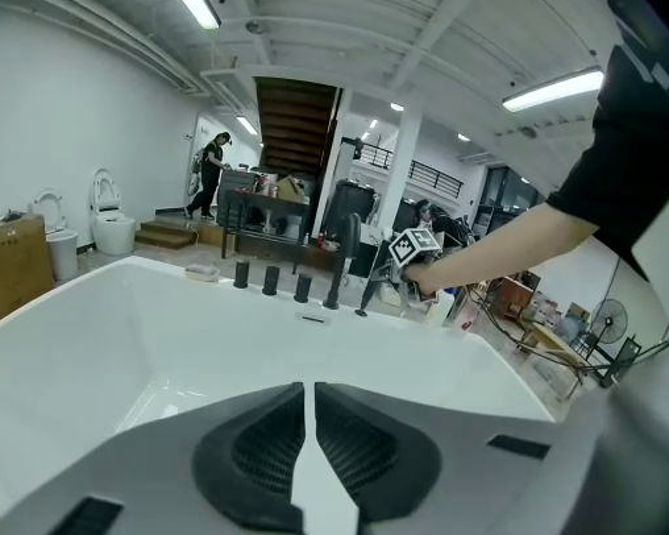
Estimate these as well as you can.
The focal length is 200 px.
Out of the surface at (431, 270) and the surface at (377, 132), the one further from the camera is the surface at (377, 132).
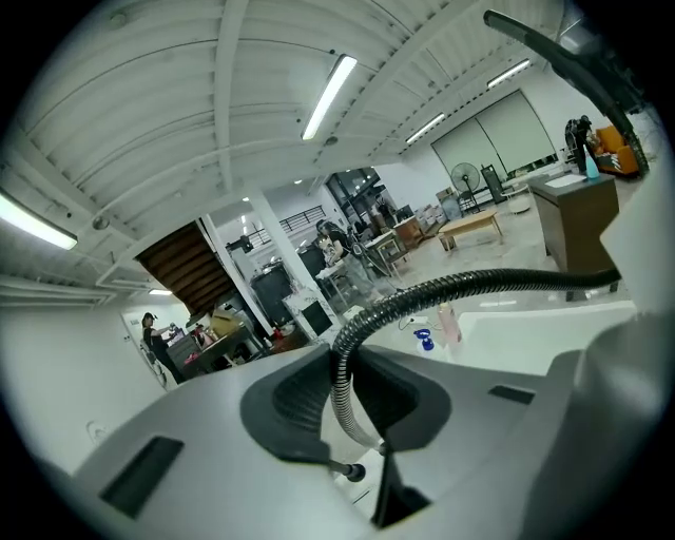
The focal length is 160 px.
Out of the surface at (239, 190) and the surface at (359, 148), the one further from the camera is the surface at (359, 148).
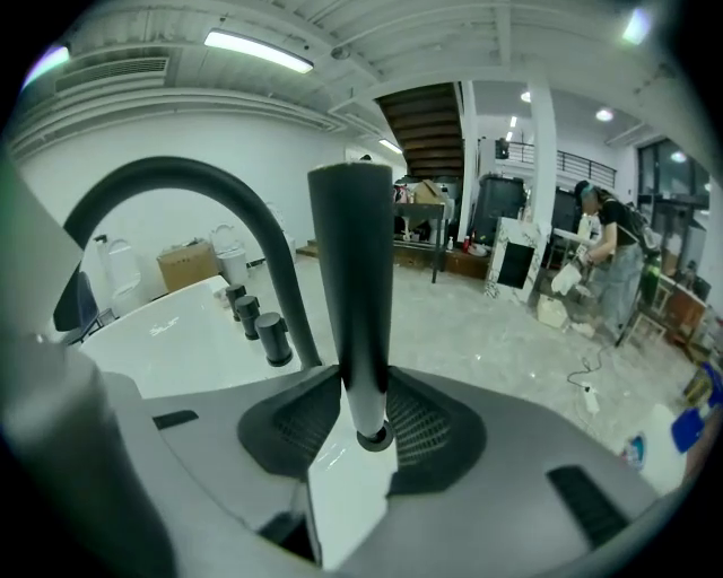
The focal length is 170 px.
Out of the surface at (233, 366) and the surface at (447, 315), the one further from the camera is the surface at (447, 315).
